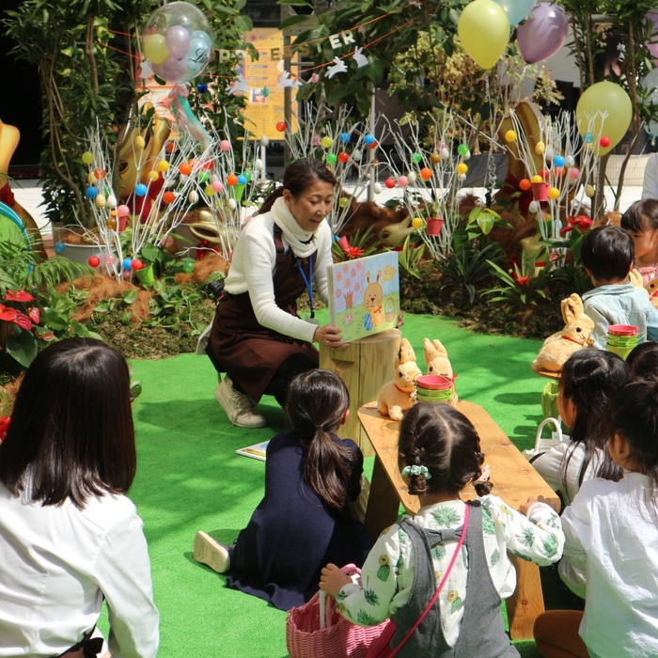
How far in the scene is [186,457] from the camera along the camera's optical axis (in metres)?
3.82

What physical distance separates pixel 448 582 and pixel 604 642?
1.58ft

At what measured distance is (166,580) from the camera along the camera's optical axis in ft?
9.39

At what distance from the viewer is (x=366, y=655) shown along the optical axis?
86.2 inches

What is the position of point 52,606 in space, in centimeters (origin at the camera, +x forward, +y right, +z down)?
(158, -52, 52)

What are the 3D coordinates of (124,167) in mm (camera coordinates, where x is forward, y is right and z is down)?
(6254, -1517, -1196)

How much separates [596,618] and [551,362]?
62.8 inches

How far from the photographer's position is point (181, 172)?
5625 millimetres

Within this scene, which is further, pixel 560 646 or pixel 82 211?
pixel 82 211

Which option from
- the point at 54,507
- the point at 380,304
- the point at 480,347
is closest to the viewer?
the point at 54,507

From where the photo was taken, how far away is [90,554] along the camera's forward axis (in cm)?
157

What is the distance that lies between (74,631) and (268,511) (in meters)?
1.12

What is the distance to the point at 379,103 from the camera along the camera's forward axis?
1274 cm

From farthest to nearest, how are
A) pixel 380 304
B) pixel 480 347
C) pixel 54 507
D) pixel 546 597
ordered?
pixel 480 347 → pixel 380 304 → pixel 546 597 → pixel 54 507

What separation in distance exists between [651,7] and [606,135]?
2.87 feet

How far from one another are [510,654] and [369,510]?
1143mm

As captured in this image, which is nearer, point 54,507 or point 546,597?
point 54,507

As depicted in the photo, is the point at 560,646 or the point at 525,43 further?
the point at 525,43

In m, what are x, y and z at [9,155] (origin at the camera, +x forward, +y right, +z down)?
(5.91, -2.24, -1.22)

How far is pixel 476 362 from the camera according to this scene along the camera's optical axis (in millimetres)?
5082

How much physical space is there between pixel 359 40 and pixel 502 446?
4.23 meters

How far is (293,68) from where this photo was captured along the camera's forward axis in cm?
751

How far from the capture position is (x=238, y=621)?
2.62 meters
